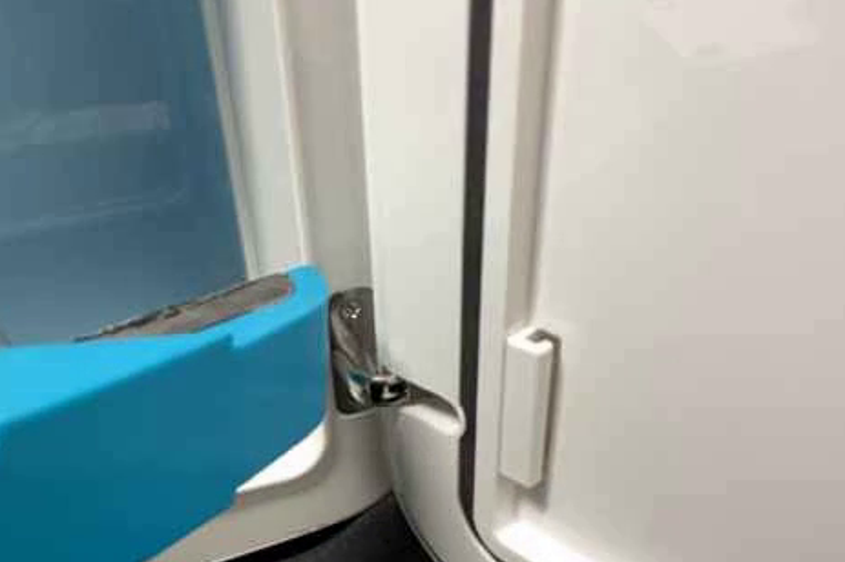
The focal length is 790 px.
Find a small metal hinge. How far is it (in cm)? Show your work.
Pixel: (365, 384)
Edges: (352, 289), (375, 407)
Size in pixels = sqrt((375 - 352)^2 + (407 - 289)^2) = 120 px
Real size ≈ 2.8 cm
Depth = focal length * real size / size in pixels = 790 * 2.8 / 120 = 18.4 cm
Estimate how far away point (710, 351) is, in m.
0.12
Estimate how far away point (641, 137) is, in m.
0.12
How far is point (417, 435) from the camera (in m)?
0.18
